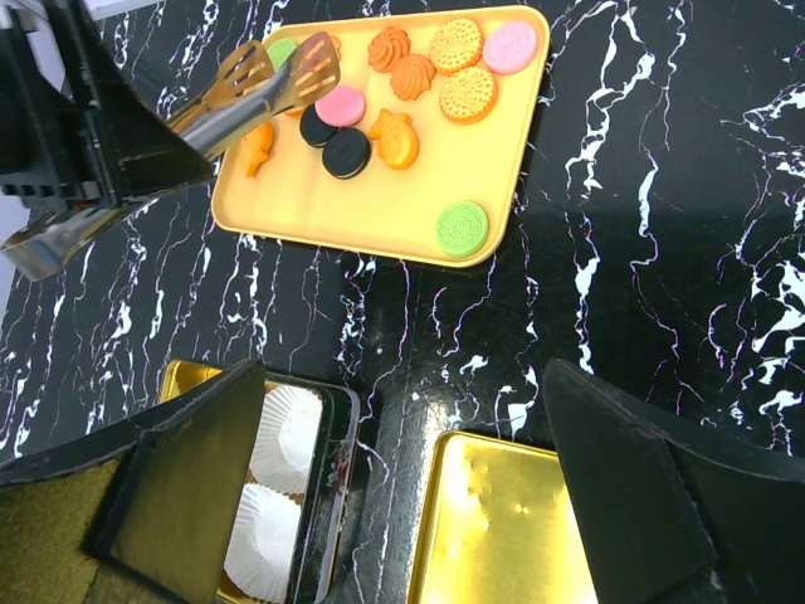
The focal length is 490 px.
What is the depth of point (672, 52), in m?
0.352
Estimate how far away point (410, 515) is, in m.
0.370
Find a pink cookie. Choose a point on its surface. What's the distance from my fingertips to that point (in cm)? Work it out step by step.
Where the fingertips would meet: at (401, 371), depth ≈ 14.9 cm
Pink cookie: at (510, 49), depth ≈ 39.5 cm
Forward = object depth - fingertip depth = 39.5 - 14.9 = 24.6 cm
Right of the fingertips ≈ 8.5 cm
Down from the fingertips ≈ -22.8 cm
Straight-line distance = sqrt(forward^2 + right^2 + down^2) = sqrt(24.6^2 + 8.5^2 + (-22.8)^2) = 34.6 cm
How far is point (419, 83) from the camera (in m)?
0.425
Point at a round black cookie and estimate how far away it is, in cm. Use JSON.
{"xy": [317, 132], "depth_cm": 45.9}
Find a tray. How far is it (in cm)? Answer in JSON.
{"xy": [384, 210], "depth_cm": 42.6}
